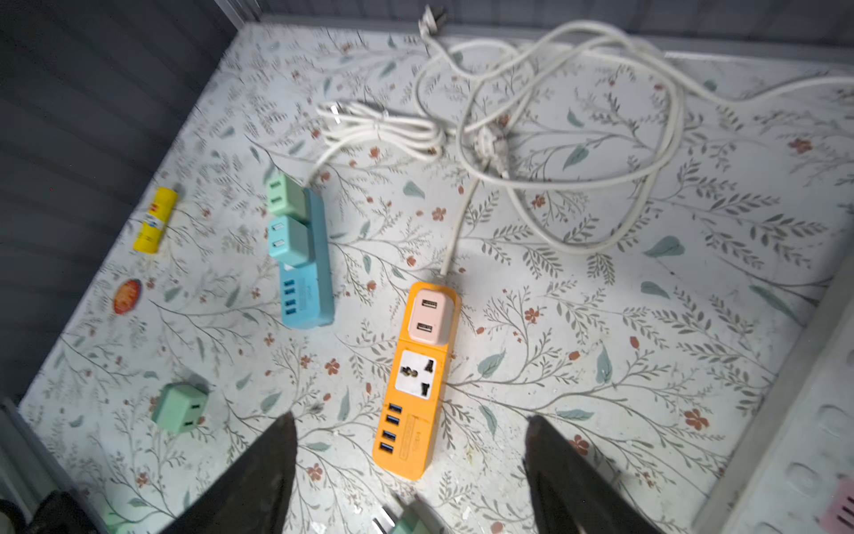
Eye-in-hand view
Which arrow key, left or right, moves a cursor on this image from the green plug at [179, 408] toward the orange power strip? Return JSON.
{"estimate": "right"}
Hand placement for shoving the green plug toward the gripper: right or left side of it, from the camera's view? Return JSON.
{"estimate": "left"}
